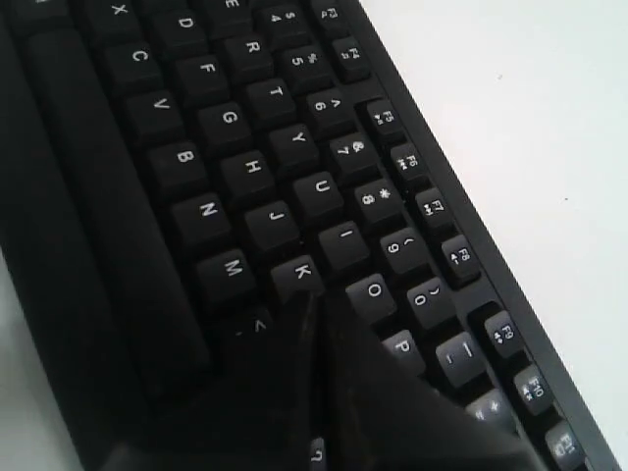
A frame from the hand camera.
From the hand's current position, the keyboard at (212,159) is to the left.
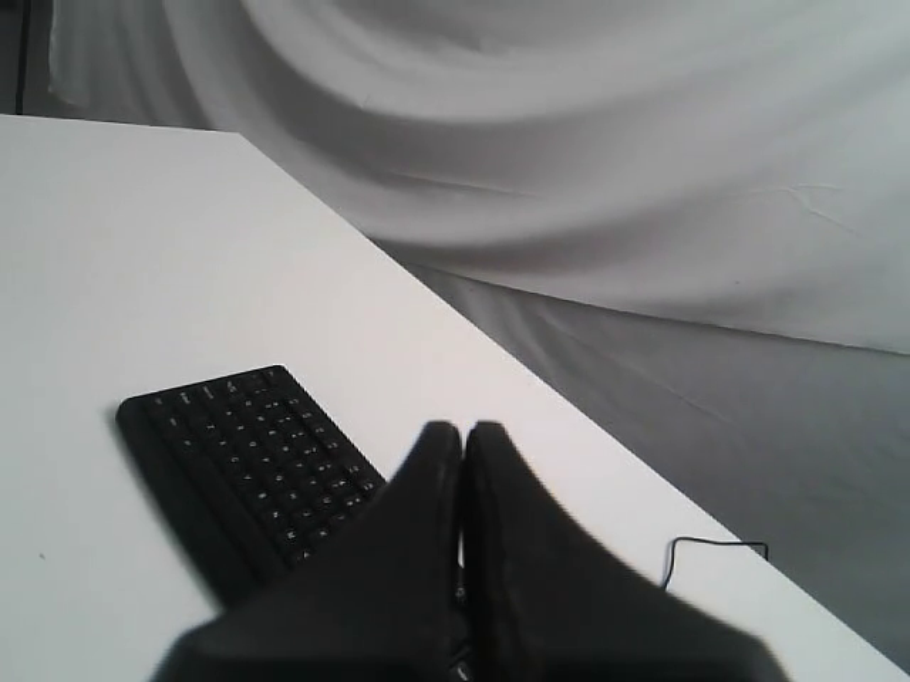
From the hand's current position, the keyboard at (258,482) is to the left.
